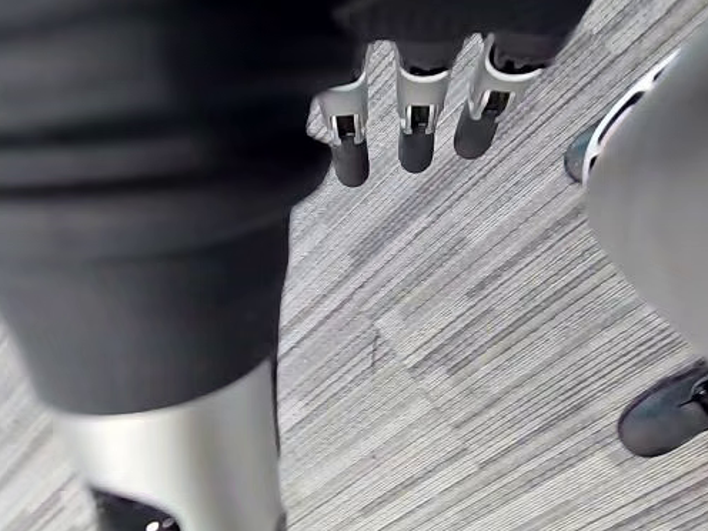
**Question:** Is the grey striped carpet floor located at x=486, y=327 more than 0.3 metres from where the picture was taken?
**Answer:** yes

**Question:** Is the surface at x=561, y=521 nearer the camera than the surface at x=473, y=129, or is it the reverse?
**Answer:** surface at x=473, y=129

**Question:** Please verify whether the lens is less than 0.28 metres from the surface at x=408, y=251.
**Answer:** no

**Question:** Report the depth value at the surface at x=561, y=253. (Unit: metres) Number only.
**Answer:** 0.563

